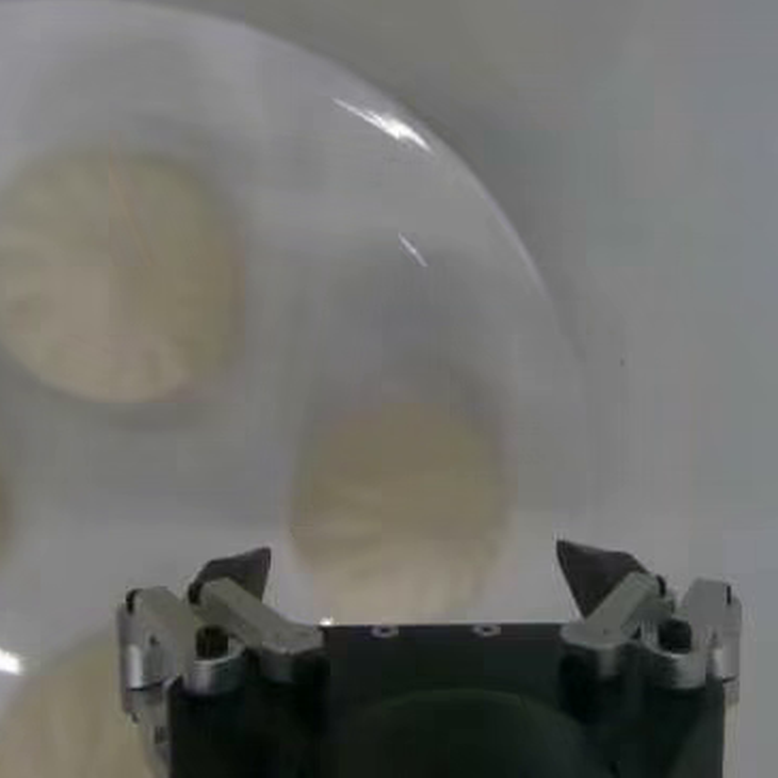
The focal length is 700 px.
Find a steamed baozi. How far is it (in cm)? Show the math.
Location: (107, 271)
Edges: (110, 152), (110, 401)
Apparent size = 401 - 152 = 249 px
Actual size ≈ 8.2 cm
Distance from the camera = focal length × actual size / apparent size = 700 × 8.2 / 249 = 23.1 cm
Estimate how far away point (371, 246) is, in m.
0.256
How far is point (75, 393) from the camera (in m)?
0.232
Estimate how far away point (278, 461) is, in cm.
25.2
